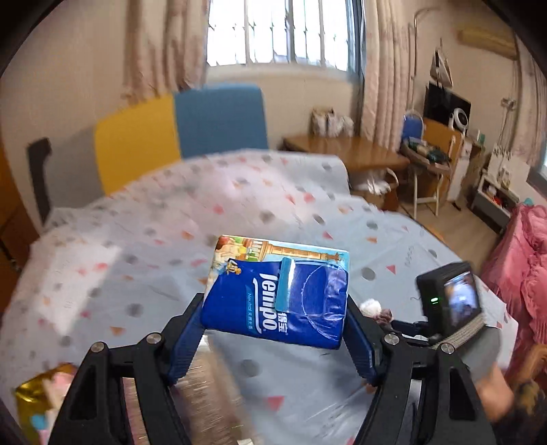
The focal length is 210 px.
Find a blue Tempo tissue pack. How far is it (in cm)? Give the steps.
Position in the image: (278, 291)
Edge pixels: (269, 339), (283, 242)
Size in pixels = √((283 − 269)² + (339 − 242)²) = 98 px
Real size ≈ 5.2 cm
Distance = focal length × real size / size in pixels = 210 × 5.2 / 98 = 11.1 cm
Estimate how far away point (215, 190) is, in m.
0.56
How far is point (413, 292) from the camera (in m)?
0.35
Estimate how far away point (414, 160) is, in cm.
122.1
